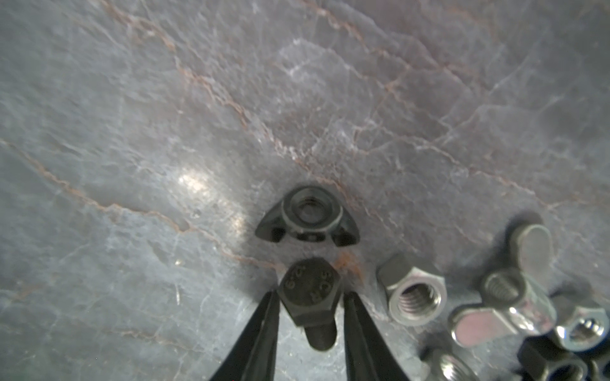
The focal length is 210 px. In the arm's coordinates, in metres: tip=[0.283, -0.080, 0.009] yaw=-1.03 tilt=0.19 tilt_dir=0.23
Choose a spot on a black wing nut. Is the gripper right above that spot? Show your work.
Black wing nut: at (307, 217)
Where the gripper would land: (308, 305)
Error right in the image ≈ 0.000 m
Error up in the image ≈ 0.046 m
Image right, in the arm's axes = (cos(yaw), sin(yaw)) = (cos(-1.03), sin(-1.03)) = (0.515, -0.857)
Image up, in the arm's axes = (-sin(yaw), cos(yaw)) = (0.857, 0.515)
Move = error right × image right + error up × image up = 0.000 × (0.515, -0.857) + 0.046 × (0.857, 0.515) = (0.039, 0.024) m
Goal = tip + move = (0.283, -0.080) + (0.039, 0.024) = (0.322, -0.056) m
Length of the move = √(0.039² + 0.024²) = 0.046 m
Lined up (within 0.02 m)? 0.046 ≥ 0.02, so no
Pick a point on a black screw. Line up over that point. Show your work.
Black screw: at (311, 310)
Where the gripper would land: (308, 305)
Error right in the image ≈ 0.001 m
Error up in the image ≈ 0.012 m (measured parallel to the ground, though from here the point appears below the landing spot)
Image right, in the arm's axes = (cos(yaw), sin(yaw)) = (cos(-1.03), sin(-1.03)) = (0.515, -0.857)
Image up, in the arm's axes = (-sin(yaw), cos(yaw)) = (0.857, 0.515)
Move = error right × image right + error up × image up = 0.001 × (0.515, -0.857) + 0.012 × (0.857, 0.515) = (0.011, 0.005) m
Goal = tip + move = (0.283, -0.080) + (0.011, 0.005) = (0.294, -0.075) m
Length of the move = √(0.011² + 0.005²) = 0.012 m
Lined up before moving (within 0.02 m)? 0.012 < 0.02, so yes
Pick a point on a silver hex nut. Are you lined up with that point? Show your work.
Silver hex nut: at (414, 297)
Where the gripper would land: (308, 305)
Error right in the image ≈ 0.045 m
Error up in the image ≈ 0.008 m
Image right, in the arm's axes = (cos(yaw), sin(yaw)) = (cos(-1.03), sin(-1.03)) = (0.515, -0.857)
Image up, in the arm's axes = (-sin(yaw), cos(yaw)) = (0.857, 0.515)
Move = error right × image right + error up × image up = 0.045 × (0.515, -0.857) + 0.008 × (0.857, 0.515) = (0.030, -0.034) m
Goal = tip + move = (0.283, -0.080) + (0.030, -0.034) = (0.313, -0.114) m
Length of the move = √(0.030² + (-0.034)²) = 0.045 m
Lined up (within 0.02 m)? 0.045 ≥ 0.02, so no
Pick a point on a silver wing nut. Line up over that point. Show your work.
Silver wing nut: at (508, 303)
Where the gripper would land: (308, 305)
Error right in the image ≈ 0.078 m
Error up in the image ≈ 0.010 m
Image right, in the arm's axes = (cos(yaw), sin(yaw)) = (cos(-1.03), sin(-1.03)) = (0.515, -0.857)
Image up, in the arm's axes = (-sin(yaw), cos(yaw)) = (0.857, 0.515)
Move = error right × image right + error up × image up = 0.078 × (0.515, -0.857) + 0.010 × (0.857, 0.515) = (0.049, -0.062) m
Goal = tip + move = (0.283, -0.080) + (0.049, -0.062) = (0.332, -0.142) m
Length of the move = √(0.049² + (-0.062)²) = 0.079 m
Lined up before moving (within 0.02 m)? 0.079 ≥ 0.02, so no
